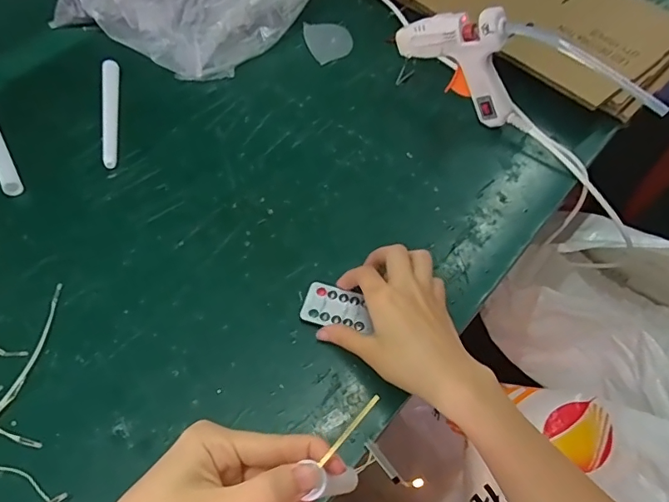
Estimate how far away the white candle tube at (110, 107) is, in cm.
52.7
